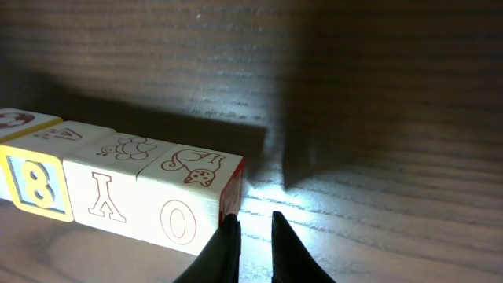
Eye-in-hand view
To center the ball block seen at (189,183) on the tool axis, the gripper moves 2.0 centimeters left and 2.2 centimeters up.
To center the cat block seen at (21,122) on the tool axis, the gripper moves 10.0 centimeters left and 3.2 centimeters up.
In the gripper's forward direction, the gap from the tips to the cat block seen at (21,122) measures 3.1 centimeters.
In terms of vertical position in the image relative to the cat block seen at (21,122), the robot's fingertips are further down.
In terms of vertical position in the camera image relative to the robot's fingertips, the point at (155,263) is further down.
